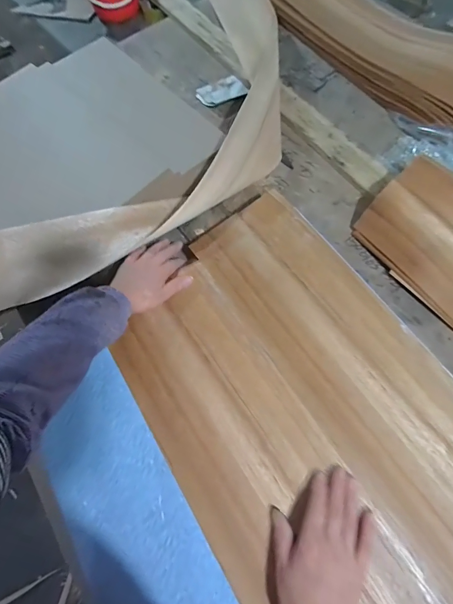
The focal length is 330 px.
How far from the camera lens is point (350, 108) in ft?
2.634

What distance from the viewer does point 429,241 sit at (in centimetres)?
57.6

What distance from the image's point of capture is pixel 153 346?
51.0 cm

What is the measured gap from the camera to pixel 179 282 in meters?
0.537

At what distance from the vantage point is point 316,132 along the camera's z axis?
2.484 ft

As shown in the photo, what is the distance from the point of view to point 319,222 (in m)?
0.685

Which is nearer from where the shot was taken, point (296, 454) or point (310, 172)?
point (296, 454)

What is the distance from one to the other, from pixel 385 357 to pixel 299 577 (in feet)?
0.965

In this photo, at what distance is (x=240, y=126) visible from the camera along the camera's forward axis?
2.079 ft

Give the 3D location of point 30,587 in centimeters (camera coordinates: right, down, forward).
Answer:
(-66.6, 97.2, 112.3)

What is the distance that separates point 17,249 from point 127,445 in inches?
14.38

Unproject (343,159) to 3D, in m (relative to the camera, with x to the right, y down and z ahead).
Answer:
(0.256, -0.312, 0.724)

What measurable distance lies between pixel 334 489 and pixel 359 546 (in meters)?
0.060

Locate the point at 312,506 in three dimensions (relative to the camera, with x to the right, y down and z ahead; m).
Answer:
(0.103, 0.246, 0.398)

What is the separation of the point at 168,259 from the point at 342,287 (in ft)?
0.961

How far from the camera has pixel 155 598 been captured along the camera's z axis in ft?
1.285

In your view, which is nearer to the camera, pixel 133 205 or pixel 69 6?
pixel 133 205

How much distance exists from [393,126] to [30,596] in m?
1.784

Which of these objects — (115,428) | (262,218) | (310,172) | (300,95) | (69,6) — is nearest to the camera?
(115,428)

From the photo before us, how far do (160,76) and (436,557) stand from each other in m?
1.111

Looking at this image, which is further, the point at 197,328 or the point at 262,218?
the point at 262,218

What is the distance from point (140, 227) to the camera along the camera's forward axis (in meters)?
0.617

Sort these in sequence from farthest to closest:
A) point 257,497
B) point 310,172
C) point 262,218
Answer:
point 310,172 → point 262,218 → point 257,497
